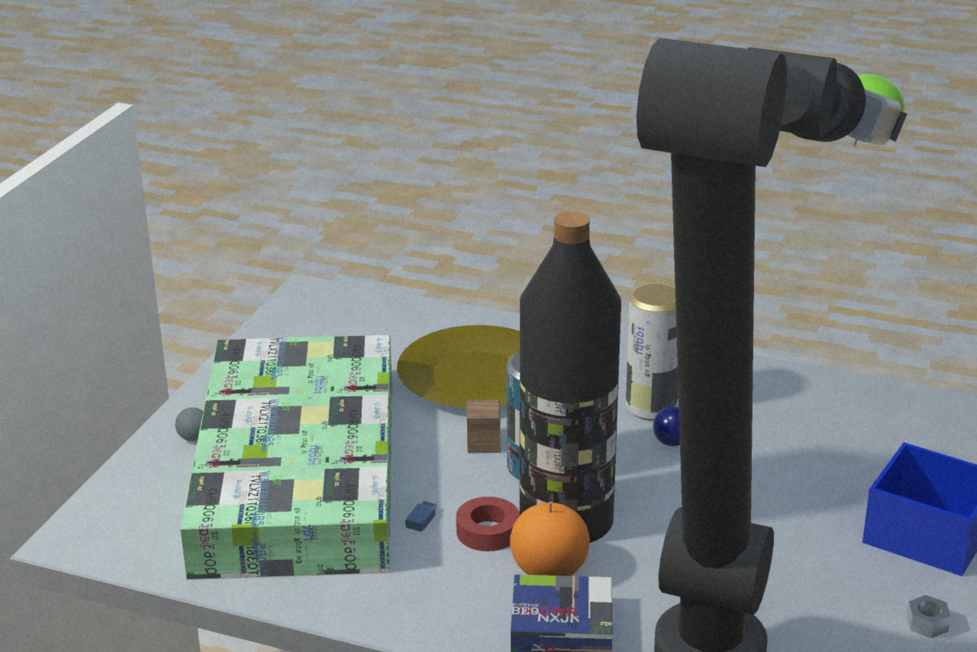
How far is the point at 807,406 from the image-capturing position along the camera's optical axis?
1717mm

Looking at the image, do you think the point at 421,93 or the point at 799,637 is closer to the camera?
the point at 799,637

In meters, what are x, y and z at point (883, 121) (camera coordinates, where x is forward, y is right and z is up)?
(1.546, 0.367, 0.190)

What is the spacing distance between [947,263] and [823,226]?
29.7cm

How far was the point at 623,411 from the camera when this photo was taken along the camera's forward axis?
1.713 metres

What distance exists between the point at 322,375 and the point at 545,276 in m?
0.350

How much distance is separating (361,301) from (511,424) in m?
0.398

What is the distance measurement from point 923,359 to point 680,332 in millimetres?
2233

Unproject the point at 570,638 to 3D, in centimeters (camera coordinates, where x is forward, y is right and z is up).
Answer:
(137.6, 6.8, -25.9)

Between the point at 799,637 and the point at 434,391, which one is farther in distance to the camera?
the point at 434,391

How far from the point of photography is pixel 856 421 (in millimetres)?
1693

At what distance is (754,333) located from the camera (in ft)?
10.985

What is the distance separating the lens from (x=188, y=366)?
128.12 inches

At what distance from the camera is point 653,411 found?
168.7 cm

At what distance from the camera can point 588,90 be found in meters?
4.472

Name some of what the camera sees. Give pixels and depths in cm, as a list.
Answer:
- nut (928, 616): 140.3 cm
- ball (667, 426): 163.3 cm

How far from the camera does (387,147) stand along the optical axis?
4156 millimetres

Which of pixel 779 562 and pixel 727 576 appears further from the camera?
pixel 779 562
